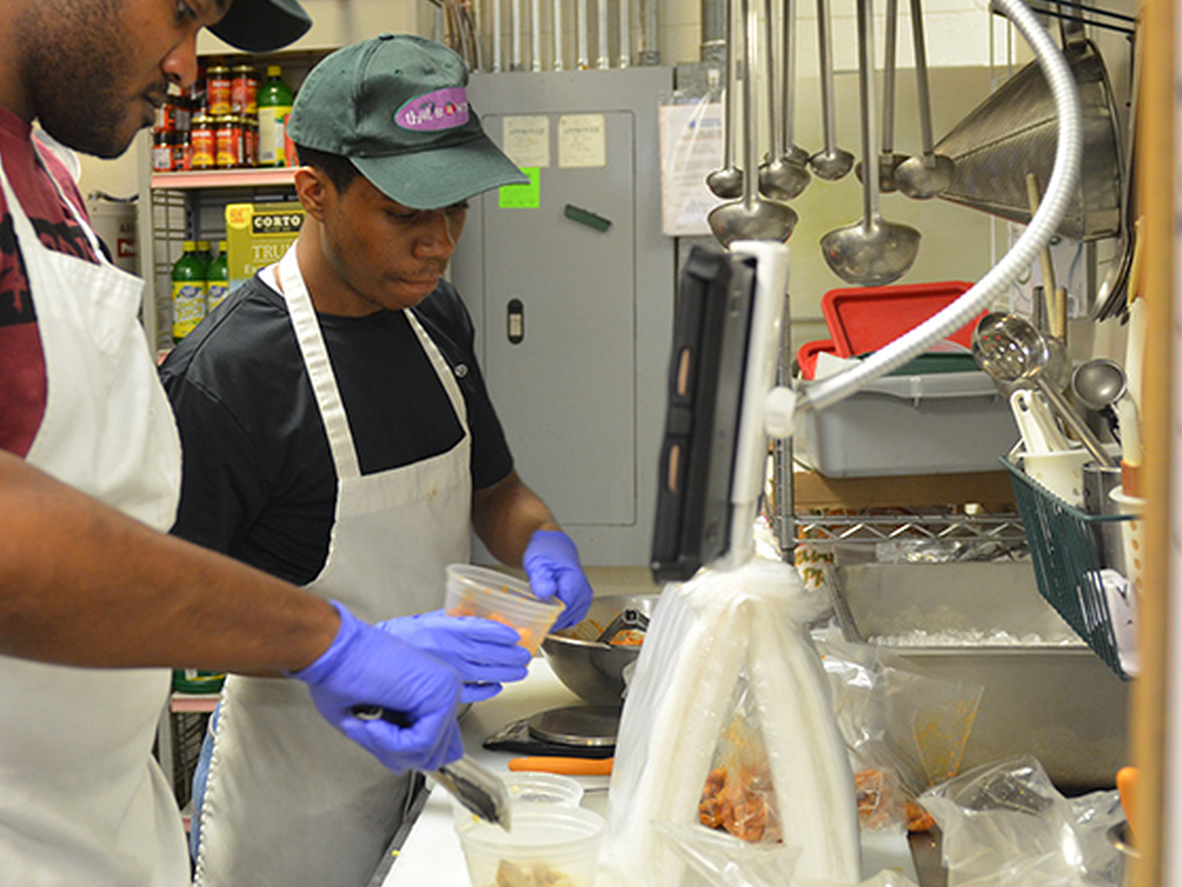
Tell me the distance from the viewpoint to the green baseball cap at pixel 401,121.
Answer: about 254 cm
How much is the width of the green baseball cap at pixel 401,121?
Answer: about 16 cm
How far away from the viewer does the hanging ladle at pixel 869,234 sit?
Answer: about 253 cm
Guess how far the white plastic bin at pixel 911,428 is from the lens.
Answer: about 259 cm
